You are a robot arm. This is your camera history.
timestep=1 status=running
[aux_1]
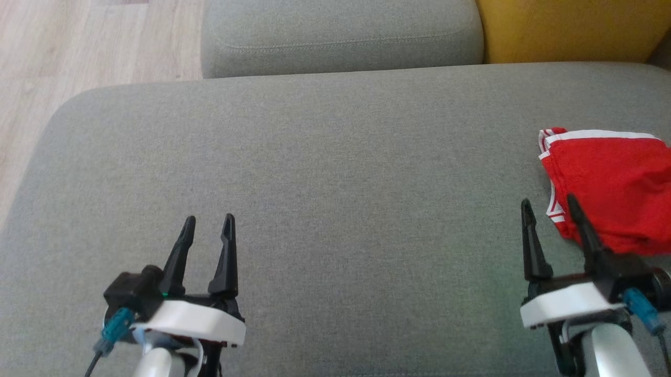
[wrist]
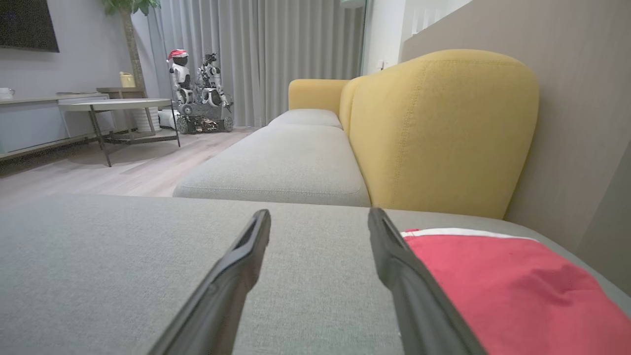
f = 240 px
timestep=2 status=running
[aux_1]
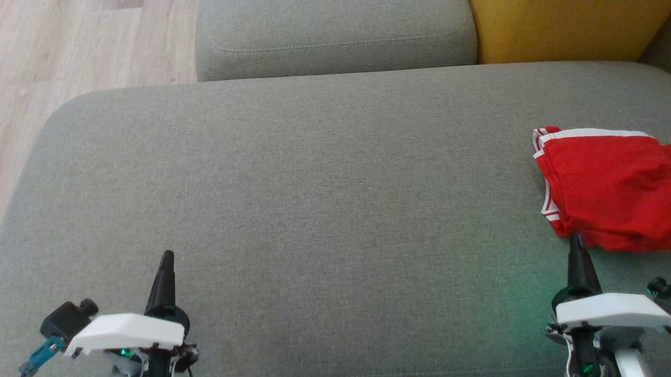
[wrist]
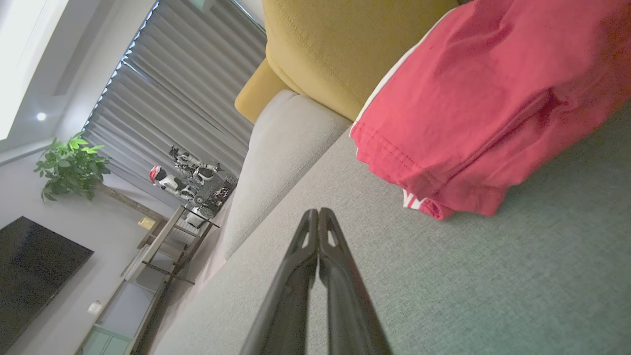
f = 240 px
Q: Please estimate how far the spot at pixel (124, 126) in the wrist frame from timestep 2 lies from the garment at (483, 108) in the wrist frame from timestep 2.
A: It comes to 4400 millimeters.
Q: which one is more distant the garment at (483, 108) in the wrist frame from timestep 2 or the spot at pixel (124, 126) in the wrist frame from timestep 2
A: The spot at pixel (124, 126) in the wrist frame from timestep 2, it's more distant.
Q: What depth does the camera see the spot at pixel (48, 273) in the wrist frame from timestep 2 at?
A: The spot at pixel (48, 273) in the wrist frame from timestep 2 sits about 2048 millimeters away.
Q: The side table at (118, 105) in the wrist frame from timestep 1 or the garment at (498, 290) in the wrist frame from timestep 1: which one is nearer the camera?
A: the garment
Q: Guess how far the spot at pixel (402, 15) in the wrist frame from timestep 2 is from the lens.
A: 465 millimeters, roughly.
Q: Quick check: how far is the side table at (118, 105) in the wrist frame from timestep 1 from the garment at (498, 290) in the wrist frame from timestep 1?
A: About 2397 millimeters, straight-line.
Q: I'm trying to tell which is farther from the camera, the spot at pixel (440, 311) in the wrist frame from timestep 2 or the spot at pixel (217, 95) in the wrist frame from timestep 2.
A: That's the spot at pixel (217, 95) in the wrist frame from timestep 2.
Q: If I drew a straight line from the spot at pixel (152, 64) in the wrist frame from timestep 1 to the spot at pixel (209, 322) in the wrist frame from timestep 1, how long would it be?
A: About 4221 millimeters, straight-line.
